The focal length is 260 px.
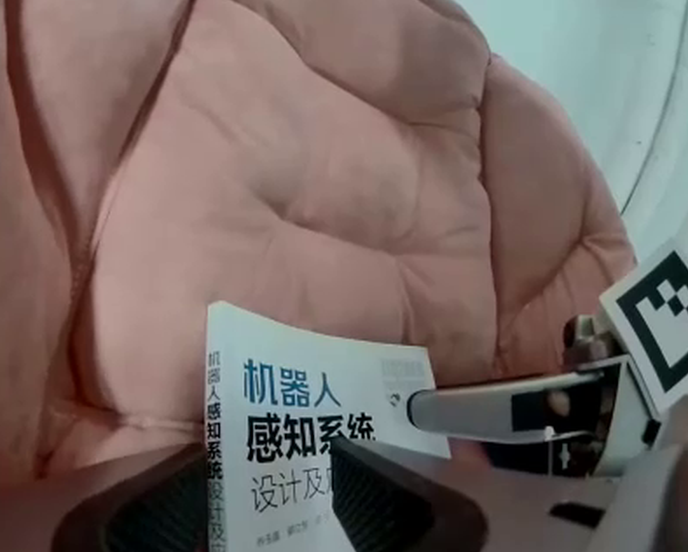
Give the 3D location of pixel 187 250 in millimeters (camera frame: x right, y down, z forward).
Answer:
(-73, -14, 110)

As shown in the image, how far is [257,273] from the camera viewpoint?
0.143 m

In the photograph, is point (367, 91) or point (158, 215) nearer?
point (158, 215)

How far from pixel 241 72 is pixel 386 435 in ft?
0.843

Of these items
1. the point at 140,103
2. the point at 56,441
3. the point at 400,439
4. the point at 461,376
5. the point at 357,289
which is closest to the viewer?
the point at 56,441

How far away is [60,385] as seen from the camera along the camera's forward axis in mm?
59

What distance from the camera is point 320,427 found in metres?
0.127

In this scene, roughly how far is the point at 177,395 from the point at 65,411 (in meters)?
0.051

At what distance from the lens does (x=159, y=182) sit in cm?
10.6

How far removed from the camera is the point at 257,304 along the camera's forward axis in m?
0.138

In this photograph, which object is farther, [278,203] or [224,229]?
[278,203]

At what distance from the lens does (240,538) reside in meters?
0.072

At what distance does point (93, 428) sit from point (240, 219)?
0.429 ft

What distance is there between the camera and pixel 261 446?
9.6 centimetres

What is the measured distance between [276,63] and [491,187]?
271 mm

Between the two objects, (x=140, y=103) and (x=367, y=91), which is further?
(x=367, y=91)

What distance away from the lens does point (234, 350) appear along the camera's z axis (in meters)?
0.111

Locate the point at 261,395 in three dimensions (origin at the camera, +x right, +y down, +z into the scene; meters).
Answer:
(-0.037, 0.056, 0.110)

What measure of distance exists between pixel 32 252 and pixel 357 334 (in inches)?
7.46

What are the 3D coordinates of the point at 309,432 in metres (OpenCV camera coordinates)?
(-0.014, 0.080, 0.121)

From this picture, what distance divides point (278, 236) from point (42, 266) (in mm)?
129

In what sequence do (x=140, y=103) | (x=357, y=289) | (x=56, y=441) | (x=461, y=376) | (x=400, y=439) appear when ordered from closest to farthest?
1. (x=56, y=441)
2. (x=140, y=103)
3. (x=400, y=439)
4. (x=357, y=289)
5. (x=461, y=376)

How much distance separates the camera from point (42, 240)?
2.02 inches
